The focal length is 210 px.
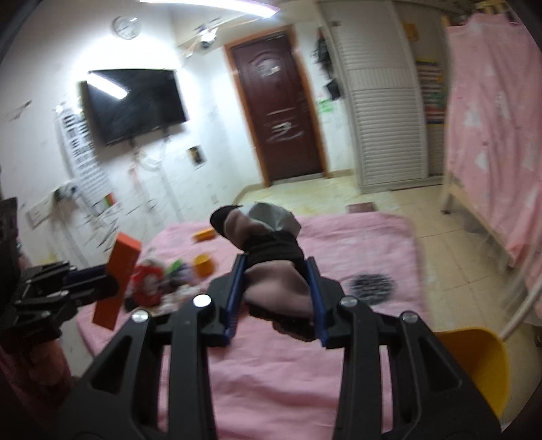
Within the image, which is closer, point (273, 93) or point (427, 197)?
point (427, 197)

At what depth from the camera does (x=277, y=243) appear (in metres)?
0.12

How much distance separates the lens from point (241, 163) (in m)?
2.75

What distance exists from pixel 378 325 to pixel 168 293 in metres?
0.28

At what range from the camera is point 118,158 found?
3.362 feet

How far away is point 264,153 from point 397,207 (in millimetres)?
1781

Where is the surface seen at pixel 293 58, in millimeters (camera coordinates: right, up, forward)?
(230, 1911, 2036)

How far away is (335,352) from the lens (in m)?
0.16

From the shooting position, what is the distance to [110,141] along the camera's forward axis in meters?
0.90

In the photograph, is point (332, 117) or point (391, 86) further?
point (332, 117)

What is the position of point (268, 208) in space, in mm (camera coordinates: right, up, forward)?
(-4, 3, 129)

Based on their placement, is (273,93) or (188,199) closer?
(188,199)

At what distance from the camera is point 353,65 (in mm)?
1400

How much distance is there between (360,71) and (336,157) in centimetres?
119.8

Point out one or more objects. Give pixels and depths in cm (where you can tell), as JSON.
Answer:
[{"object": "bundled sock", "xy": [271, 257], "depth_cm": 10.7}, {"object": "yellow container", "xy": [474, 359]}]

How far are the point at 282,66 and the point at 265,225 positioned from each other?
2.70 metres

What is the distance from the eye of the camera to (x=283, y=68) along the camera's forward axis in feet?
6.98

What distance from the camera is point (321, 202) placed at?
2.08m
